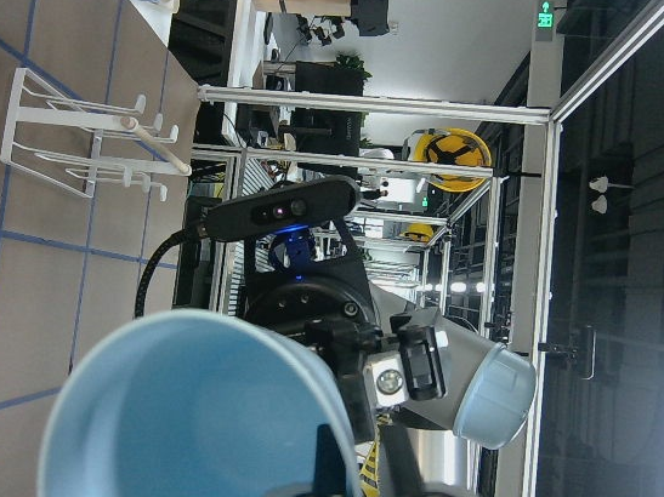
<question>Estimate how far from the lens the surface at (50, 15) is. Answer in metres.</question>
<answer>0.808 metres</answer>
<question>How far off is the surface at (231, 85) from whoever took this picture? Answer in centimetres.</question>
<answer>212.1 centimetres</answer>
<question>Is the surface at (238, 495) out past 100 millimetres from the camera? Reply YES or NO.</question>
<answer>YES</answer>
